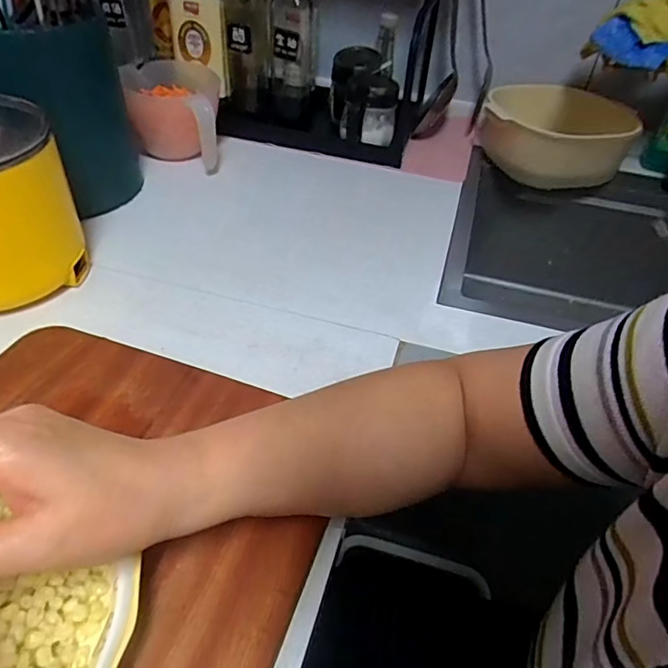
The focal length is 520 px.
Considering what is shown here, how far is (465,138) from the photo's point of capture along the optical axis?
2.952ft

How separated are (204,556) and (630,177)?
0.845 metres

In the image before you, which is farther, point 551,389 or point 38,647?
point 551,389

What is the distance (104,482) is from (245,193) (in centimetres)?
55.6

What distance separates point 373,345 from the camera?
0.506m

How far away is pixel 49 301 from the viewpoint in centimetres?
51.7

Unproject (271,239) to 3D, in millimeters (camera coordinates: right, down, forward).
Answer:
(-76, -116, 635)

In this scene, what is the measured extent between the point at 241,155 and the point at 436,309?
445 mm

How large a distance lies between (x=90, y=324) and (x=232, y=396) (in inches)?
7.20

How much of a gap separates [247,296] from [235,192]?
0.771ft

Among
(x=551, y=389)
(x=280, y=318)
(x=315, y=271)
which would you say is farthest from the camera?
(x=315, y=271)

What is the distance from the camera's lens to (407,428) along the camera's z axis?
13.23 inches

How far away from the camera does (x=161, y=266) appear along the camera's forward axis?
57.5 cm

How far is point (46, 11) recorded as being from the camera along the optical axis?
546 millimetres

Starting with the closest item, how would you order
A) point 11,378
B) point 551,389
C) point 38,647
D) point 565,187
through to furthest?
point 38,647 < point 551,389 < point 11,378 < point 565,187

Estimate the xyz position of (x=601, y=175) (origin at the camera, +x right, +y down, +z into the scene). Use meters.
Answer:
(0.398, -0.235, 0.772)

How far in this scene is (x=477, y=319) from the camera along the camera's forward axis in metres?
0.549

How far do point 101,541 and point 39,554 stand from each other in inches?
0.90

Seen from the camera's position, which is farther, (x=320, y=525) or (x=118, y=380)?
(x=118, y=380)

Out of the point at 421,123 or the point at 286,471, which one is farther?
the point at 421,123

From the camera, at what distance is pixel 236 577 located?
0.311 metres

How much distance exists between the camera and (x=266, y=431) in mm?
294

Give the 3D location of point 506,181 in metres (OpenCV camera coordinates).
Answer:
(0.279, -0.246, 0.840)
